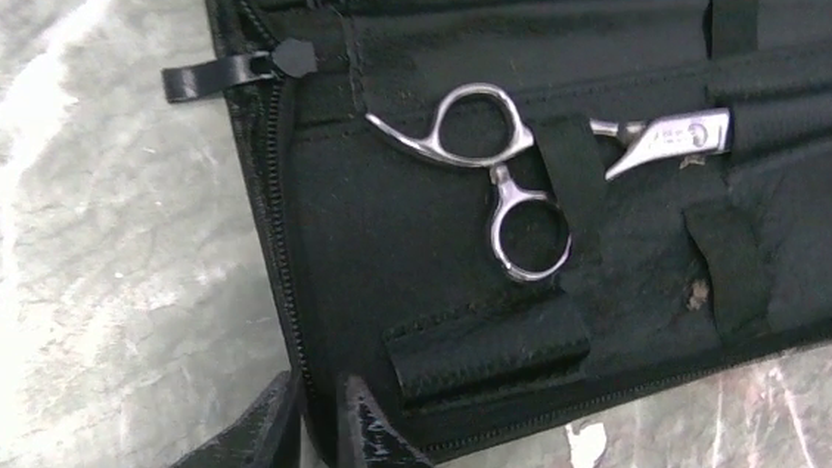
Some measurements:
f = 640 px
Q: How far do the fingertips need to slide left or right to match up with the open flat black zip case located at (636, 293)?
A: right: 90 millimeters
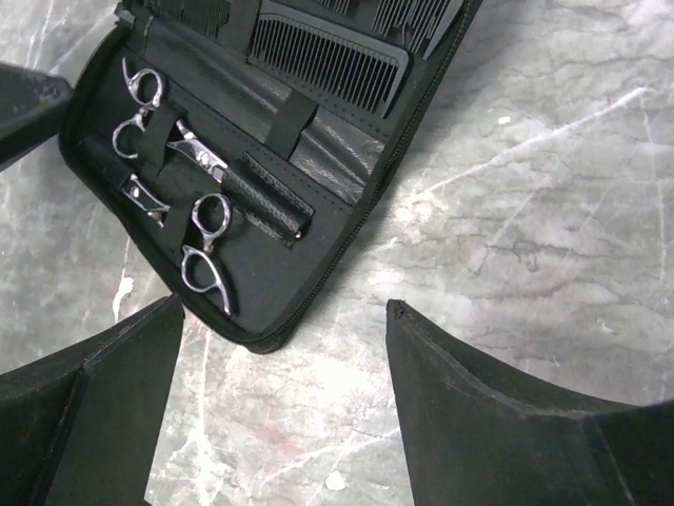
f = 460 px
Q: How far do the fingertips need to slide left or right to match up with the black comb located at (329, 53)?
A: right: 19 millimeters
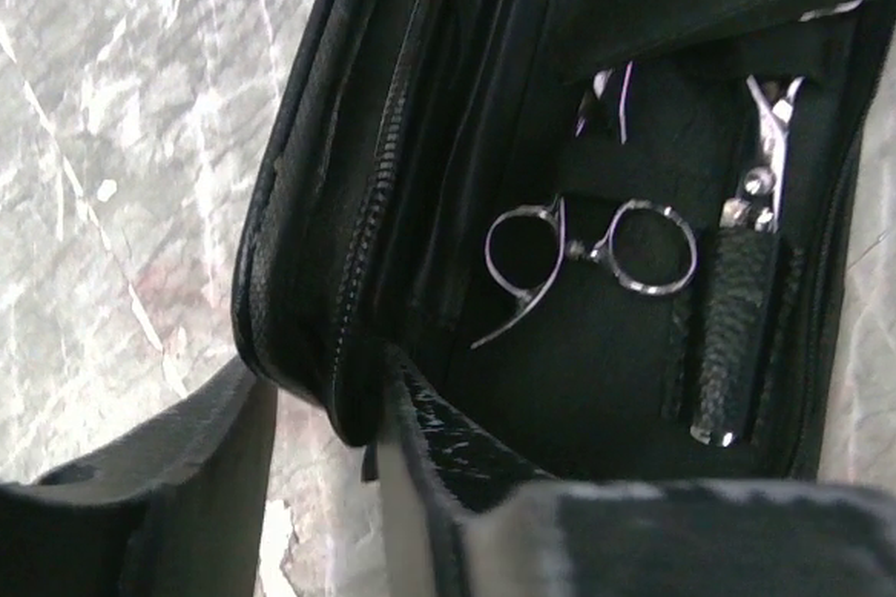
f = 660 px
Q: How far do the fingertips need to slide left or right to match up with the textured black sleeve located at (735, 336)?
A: right: 102 millimeters
